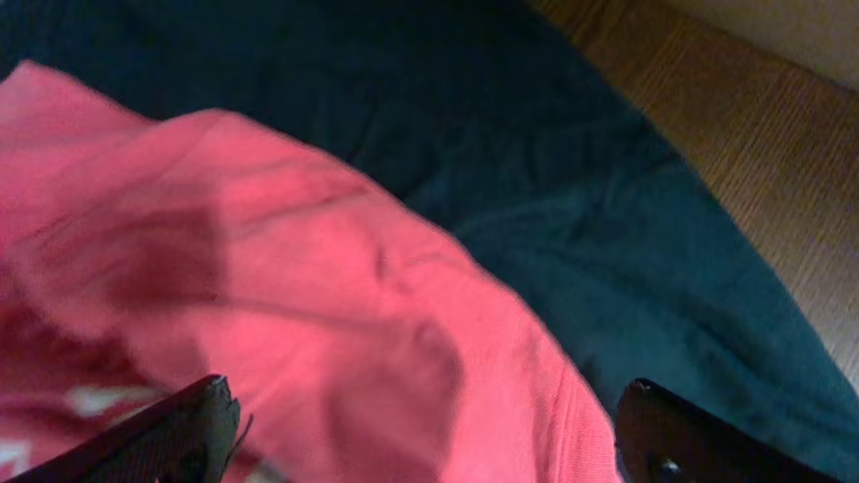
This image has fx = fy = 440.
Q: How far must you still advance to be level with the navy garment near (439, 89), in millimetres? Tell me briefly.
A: 141 millimetres forward.
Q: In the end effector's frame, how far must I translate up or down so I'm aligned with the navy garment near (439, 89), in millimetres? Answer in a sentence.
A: Go 51 millimetres up.
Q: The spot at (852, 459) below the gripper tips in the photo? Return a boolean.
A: True.
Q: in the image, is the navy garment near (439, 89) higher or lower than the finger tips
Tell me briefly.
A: In the image, the navy garment near (439, 89) appears higher than the finger tips.
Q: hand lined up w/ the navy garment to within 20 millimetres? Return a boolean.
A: false
